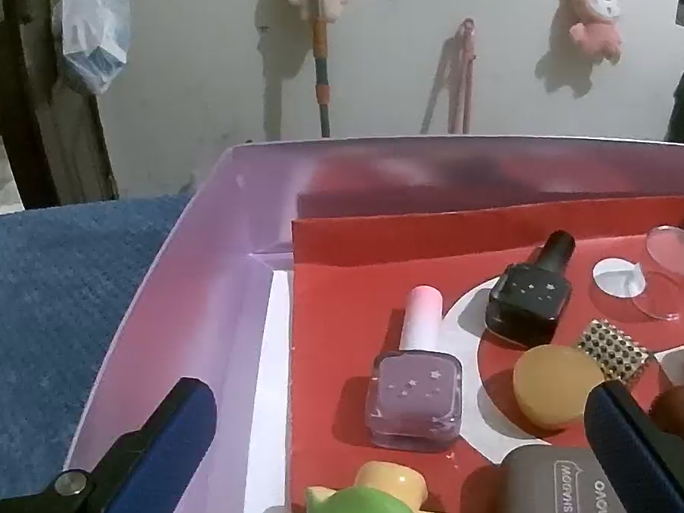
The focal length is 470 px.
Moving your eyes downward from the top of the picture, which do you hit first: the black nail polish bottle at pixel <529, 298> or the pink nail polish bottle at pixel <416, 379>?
The black nail polish bottle

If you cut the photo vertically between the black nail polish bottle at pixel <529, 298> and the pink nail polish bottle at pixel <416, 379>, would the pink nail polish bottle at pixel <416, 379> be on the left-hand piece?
Yes

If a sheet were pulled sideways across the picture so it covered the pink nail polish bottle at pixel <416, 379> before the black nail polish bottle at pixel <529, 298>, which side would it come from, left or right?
Left

